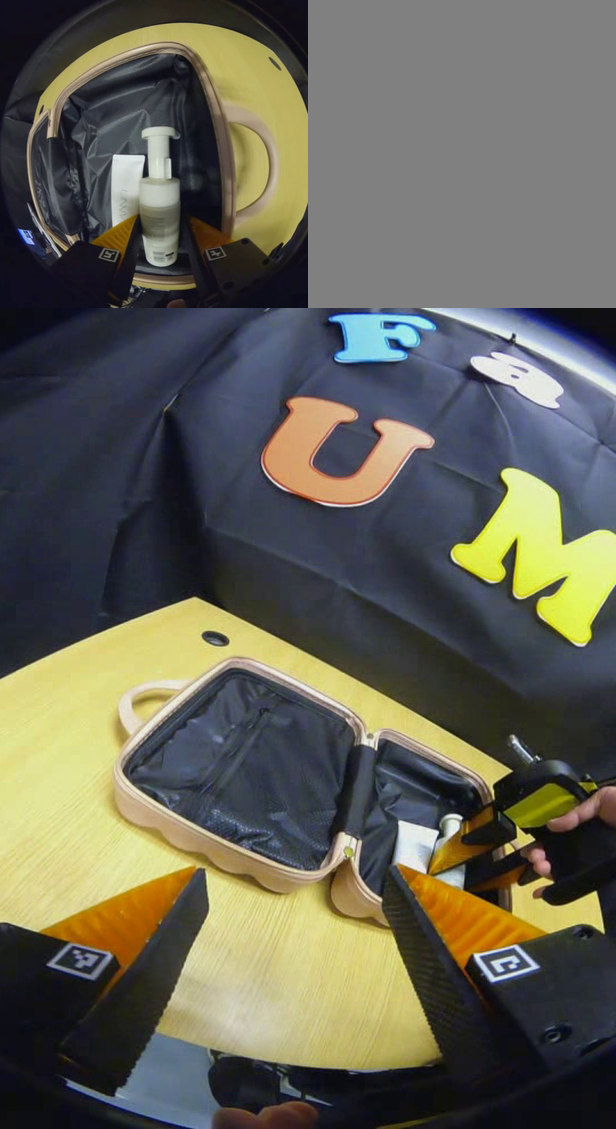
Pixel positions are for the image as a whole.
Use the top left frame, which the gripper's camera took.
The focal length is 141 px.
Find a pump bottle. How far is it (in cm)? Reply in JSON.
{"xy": [158, 201], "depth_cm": 11.4}
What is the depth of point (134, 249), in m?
0.09
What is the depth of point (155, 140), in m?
0.12
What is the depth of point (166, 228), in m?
0.12
